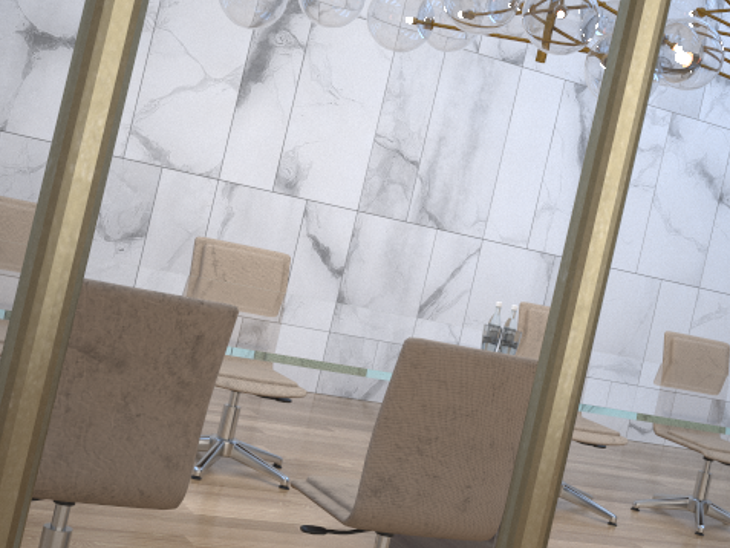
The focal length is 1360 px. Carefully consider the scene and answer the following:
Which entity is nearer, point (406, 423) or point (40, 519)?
point (406, 423)

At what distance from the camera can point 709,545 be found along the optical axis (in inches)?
275

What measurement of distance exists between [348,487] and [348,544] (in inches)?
49.2

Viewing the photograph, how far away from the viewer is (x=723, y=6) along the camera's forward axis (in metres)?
10.1

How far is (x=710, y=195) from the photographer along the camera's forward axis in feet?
33.9

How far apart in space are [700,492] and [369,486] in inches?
162

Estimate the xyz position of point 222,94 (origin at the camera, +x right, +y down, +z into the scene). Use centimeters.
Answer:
(-90, -114, 859)

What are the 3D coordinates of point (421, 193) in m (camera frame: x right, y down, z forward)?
(0.39, -0.55, 9.29)

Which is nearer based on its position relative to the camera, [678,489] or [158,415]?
[158,415]

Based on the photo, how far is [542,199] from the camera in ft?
31.8

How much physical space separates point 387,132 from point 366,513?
5.45m

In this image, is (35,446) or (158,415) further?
(158,415)

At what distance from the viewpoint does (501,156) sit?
9518 mm

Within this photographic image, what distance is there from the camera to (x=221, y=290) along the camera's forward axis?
18.8ft

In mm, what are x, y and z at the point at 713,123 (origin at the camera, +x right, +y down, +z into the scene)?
(2684, -1157, 10264)

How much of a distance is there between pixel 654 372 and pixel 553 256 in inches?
131

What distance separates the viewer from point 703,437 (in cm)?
764

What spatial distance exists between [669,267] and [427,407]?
22.1ft

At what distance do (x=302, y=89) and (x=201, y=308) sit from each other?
544 centimetres

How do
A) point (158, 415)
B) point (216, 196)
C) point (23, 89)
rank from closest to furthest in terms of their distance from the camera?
point (158, 415)
point (23, 89)
point (216, 196)

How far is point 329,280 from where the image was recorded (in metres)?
9.10

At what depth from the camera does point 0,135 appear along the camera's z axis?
8.07 meters

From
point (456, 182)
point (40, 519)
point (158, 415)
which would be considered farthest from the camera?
point (456, 182)
